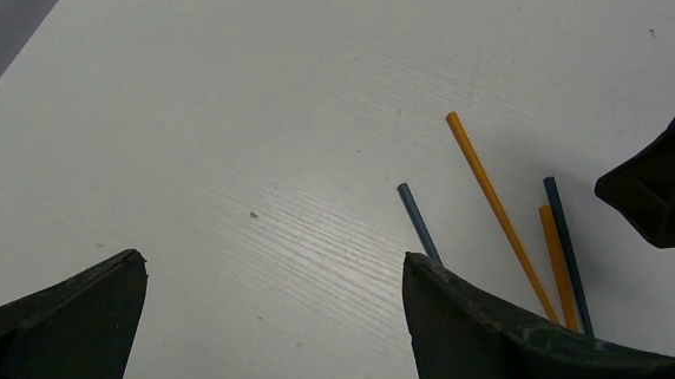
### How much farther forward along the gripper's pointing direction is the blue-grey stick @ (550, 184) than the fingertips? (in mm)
177

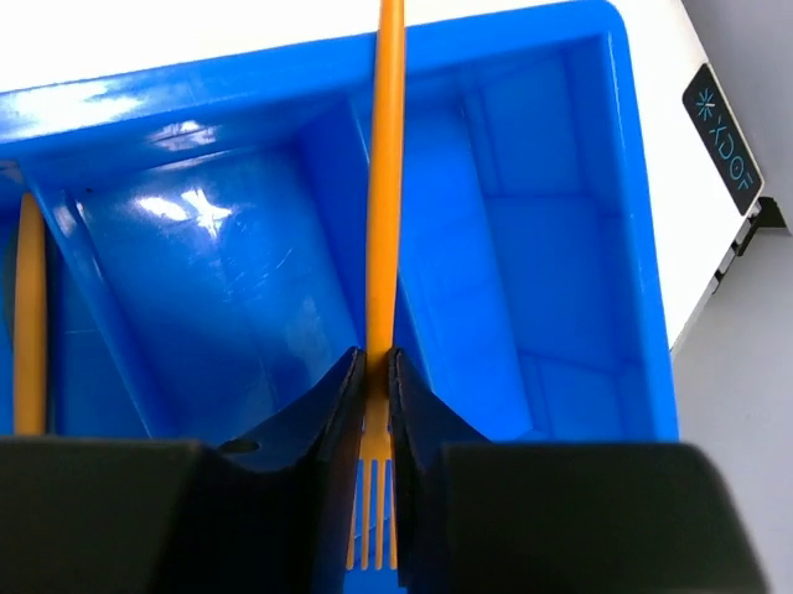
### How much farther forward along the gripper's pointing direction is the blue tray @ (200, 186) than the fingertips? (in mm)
62

